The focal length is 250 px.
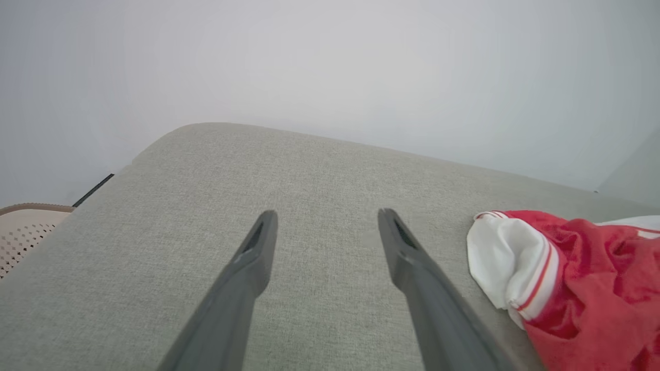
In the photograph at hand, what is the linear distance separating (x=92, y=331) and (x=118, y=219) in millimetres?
110

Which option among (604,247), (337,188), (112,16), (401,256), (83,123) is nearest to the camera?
(401,256)

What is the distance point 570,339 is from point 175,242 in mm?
323

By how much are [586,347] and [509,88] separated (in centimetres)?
47.4

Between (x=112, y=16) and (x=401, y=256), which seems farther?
(x=112, y=16)

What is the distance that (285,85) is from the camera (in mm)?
501

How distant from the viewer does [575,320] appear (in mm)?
167

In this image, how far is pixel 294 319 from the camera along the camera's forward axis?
0.196 meters

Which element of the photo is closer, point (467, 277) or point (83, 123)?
point (467, 277)

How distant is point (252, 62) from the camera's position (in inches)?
18.69

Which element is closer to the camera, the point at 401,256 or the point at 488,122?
the point at 401,256

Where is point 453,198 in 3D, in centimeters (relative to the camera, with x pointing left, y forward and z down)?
(-16.0, 32.4, 2.7)

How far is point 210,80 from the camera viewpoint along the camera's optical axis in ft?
1.631

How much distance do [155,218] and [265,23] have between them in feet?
1.186

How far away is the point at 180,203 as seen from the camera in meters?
0.276

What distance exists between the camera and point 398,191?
32.4 centimetres

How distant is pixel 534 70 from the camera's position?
1.516 ft

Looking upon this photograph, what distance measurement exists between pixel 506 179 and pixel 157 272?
463mm

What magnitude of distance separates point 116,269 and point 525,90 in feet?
2.231

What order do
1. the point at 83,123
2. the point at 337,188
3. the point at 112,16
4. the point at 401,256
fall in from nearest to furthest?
the point at 401,256
the point at 337,188
the point at 112,16
the point at 83,123

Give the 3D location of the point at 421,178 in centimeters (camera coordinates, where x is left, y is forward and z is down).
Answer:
(-13.0, 35.5, 0.1)

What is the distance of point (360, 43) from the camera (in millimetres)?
448

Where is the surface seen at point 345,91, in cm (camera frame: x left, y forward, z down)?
(-3.4, 50.4, -17.1)
